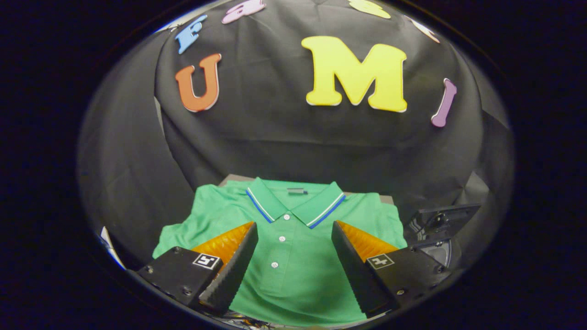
**I want to know how far the green polo shirt seen at (293,256) is from the camera. Measure in centimetres. Tell me briefly. It may not be in the frame, in which case answer "NOT_FOUND".**
About 17.6 cm.

